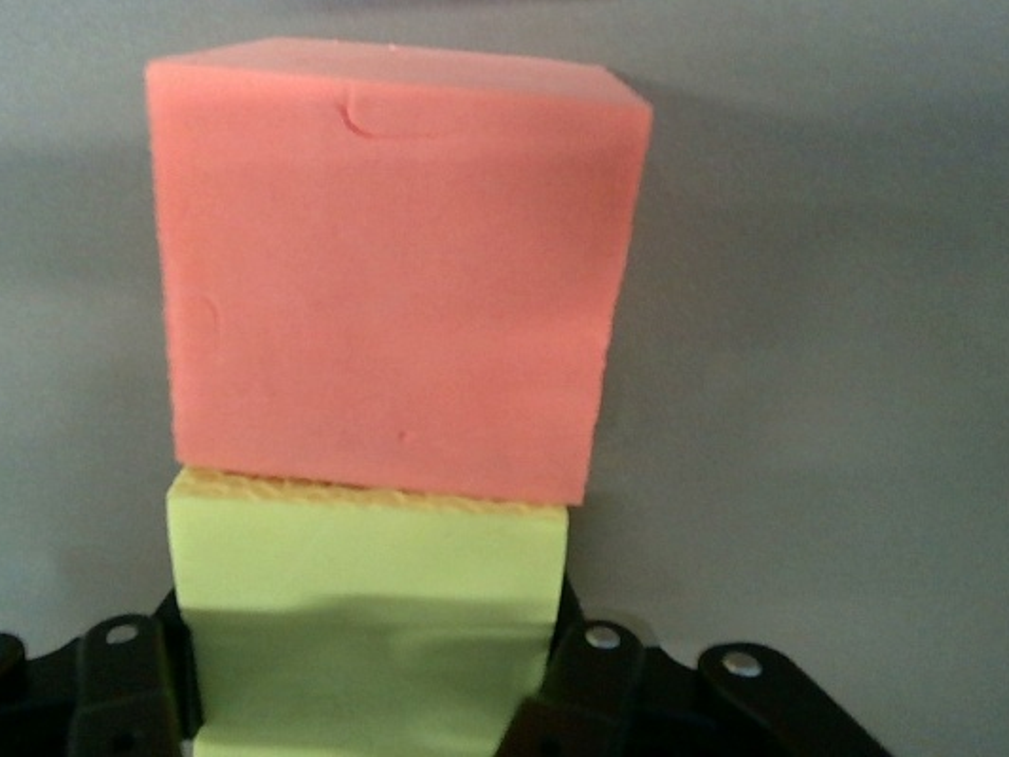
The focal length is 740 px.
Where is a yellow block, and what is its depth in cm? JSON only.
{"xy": [372, 623], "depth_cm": 10.9}
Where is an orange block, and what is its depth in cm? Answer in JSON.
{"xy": [397, 224], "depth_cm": 9.2}
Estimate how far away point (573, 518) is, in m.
0.176
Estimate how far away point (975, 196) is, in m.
0.138
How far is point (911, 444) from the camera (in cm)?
16.0
